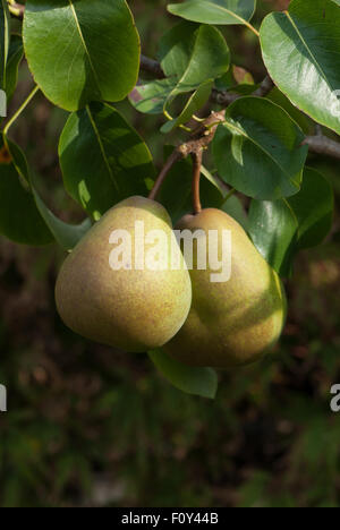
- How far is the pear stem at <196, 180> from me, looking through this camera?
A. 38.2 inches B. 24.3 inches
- B. 24.3 inches
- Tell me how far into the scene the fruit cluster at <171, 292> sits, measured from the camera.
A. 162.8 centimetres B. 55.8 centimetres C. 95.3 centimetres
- B. 55.8 centimetres
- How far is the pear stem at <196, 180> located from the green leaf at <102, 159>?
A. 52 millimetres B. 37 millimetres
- A. 52 millimetres
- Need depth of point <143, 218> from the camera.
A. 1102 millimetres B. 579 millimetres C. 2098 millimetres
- B. 579 millimetres
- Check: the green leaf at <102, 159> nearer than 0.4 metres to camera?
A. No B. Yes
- A. No
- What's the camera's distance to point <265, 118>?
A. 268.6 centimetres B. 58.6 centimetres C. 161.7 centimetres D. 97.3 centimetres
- B. 58.6 centimetres
